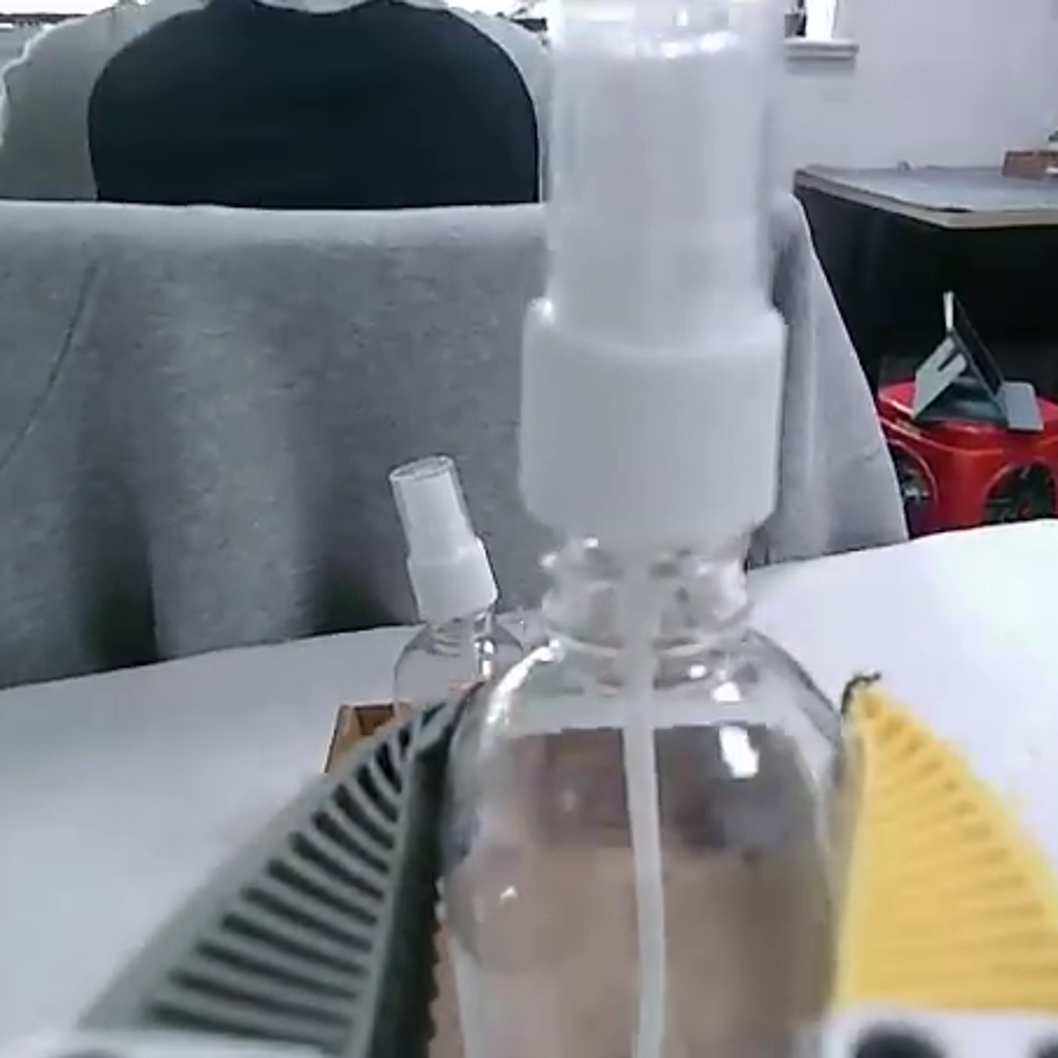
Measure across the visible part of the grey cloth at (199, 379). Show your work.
True size ≈ 19.2 cm
Edge pixels: (199, 209), (199, 650)
Apparent size = 650 - 209 = 441 px
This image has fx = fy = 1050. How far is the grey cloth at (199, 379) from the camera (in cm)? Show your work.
Distance from the camera = focal length · true size / apparent size = 1050 · 19.2 / 441 = 45.7 cm
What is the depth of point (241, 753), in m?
0.45
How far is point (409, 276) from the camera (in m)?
0.43
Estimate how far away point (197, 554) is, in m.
0.46
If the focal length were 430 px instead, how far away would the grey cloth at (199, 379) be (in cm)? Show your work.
Distance from the camera = focal length · true size / apparent size = 430 · 19.2 / 441 = 18.7 cm
